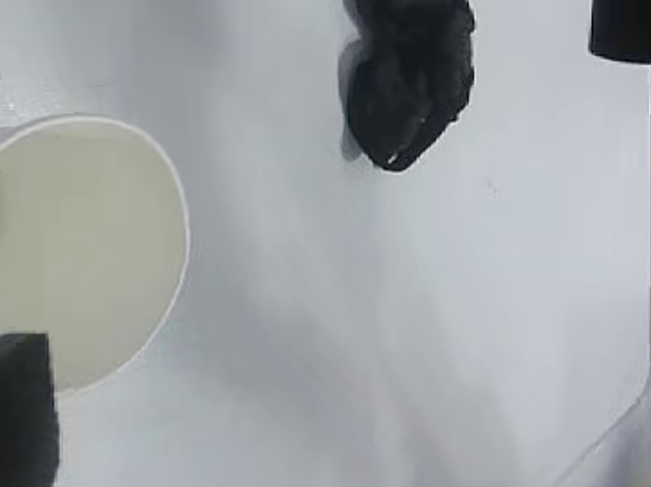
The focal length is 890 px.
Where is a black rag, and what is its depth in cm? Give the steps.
Location: (412, 82)
Edge pixels: (366, 45), (471, 51)
Size in the image = sqrt((471 - 366)^2 + (51 - 45)^2) = 105 px
True size ≈ 5.3 cm
Distance = focal length * true size / size in the image = 890 * 5.3 / 105 = 44.9 cm
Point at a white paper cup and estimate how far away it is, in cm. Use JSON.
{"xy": [47, 226], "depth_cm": 27.5}
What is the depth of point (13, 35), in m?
0.288
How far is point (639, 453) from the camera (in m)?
0.835
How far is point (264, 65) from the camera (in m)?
0.382
